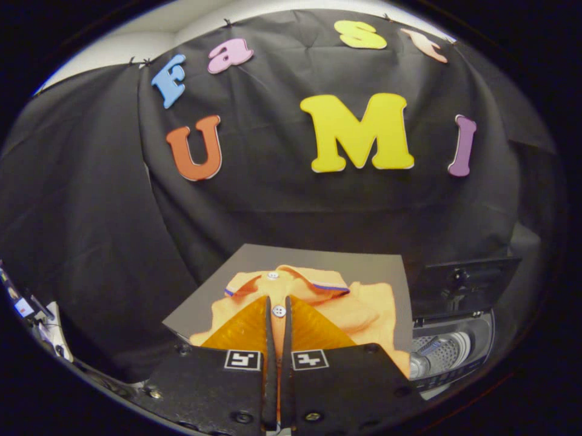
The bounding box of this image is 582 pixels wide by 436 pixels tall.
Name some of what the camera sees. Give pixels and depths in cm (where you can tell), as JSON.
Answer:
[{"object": "orange polo shirt", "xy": [367, 309]}, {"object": "washing machine", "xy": [448, 357]}, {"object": "grey board", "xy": [312, 257], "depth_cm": 40.6}]

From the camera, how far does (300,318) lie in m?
0.106

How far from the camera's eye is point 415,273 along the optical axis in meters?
0.771

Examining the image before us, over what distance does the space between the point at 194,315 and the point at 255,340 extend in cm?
24.7

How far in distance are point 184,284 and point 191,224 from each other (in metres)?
0.430

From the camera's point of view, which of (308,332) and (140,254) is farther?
(140,254)

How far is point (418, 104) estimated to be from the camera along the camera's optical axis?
0.428 metres

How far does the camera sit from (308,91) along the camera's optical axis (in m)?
0.497

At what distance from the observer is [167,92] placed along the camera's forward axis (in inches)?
21.38

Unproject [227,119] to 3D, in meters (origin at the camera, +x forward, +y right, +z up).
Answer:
(0.596, -0.224, 0.412)

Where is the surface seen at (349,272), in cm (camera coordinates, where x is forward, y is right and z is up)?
(34.3, 11.1, -11.6)

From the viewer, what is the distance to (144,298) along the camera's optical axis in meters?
0.714

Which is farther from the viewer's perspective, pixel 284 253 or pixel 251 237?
pixel 251 237

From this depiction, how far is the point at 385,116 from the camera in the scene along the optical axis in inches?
19.29

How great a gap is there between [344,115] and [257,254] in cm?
53.6

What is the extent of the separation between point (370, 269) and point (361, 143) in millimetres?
456

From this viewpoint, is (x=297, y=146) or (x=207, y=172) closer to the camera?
(x=297, y=146)

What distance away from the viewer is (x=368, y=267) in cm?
34.8
